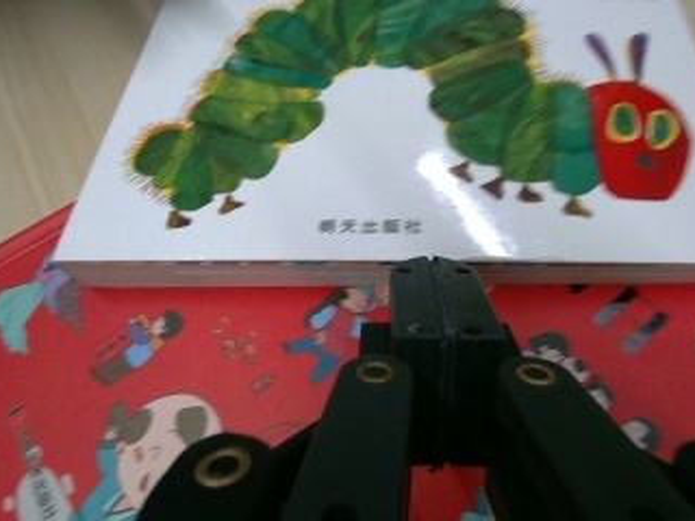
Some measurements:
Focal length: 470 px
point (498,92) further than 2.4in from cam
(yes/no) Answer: yes
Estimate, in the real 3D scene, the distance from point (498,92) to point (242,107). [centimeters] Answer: It comes to 7.6cm.
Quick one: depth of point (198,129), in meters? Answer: Its depth is about 0.142m.
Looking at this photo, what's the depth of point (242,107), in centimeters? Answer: Looks like 14.4cm.
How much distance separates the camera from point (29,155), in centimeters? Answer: Estimated at 18.5cm.
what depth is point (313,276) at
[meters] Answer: About 0.124m from the camera.
